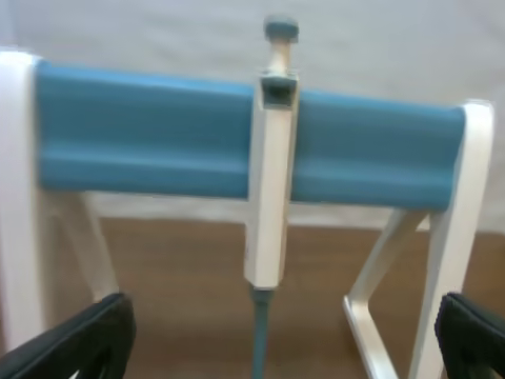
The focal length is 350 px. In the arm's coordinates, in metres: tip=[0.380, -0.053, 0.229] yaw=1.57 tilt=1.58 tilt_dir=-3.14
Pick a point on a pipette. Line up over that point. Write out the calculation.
Pipette: at (270, 180)
Spot straight below the gripper: below the image
Offset right in the image ≈ -0.009 m
Offset up in the image ≈ 0.118 m
Image right, in the arm's axes = (cos(yaw), sin(yaw)) = (cos(1.57), sin(1.57)) = (0.001, 1.000)
Image up, in the arm's axes = (-sin(yaw), cos(yaw)) = (-1.000, 0.001)
Move = offset right × image right + offset up × image up = -0.009 × (0.001, 1.000) + 0.118 × (-1.000, 0.001) = (-0.118, -0.009) m
Target = tip + move = (0.380, -0.053) + (-0.118, -0.009) = (0.262, -0.062) m
Distance to move = √((-0.118)² + (-0.009)²) = 0.118 m
Lined up before moving (within 0.02 m)? 0.118 ≥ 0.02, so no
